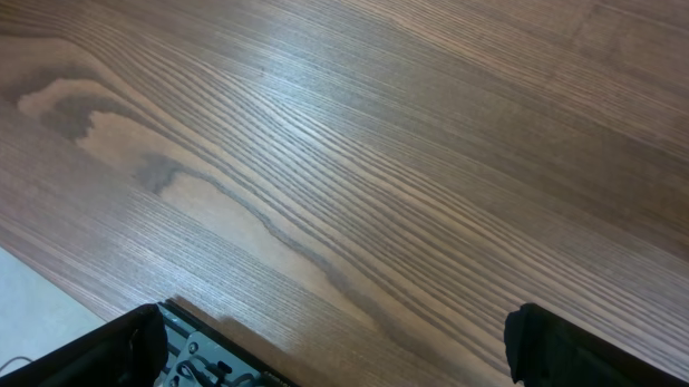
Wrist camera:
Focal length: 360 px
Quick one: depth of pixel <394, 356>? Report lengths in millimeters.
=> Depth: 334 mm.
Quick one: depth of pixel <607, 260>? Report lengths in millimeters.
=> Depth: 318 mm.
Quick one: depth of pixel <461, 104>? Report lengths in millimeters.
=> Depth: 351 mm.
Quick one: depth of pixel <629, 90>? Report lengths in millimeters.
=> Depth: 331 mm.
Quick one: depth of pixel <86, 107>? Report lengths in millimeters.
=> Depth: 409 mm.
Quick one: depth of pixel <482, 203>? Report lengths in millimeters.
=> Depth: 338 mm.
